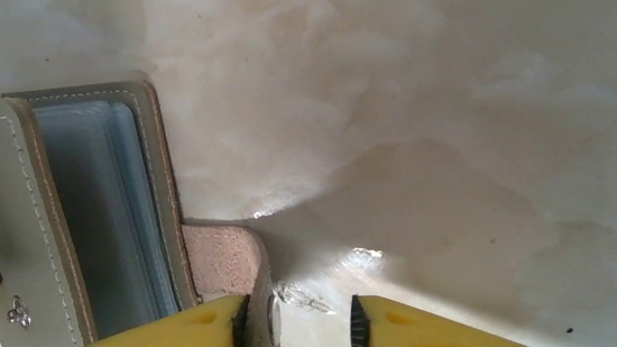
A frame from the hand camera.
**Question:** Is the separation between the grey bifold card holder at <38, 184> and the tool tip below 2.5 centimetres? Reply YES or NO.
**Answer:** NO

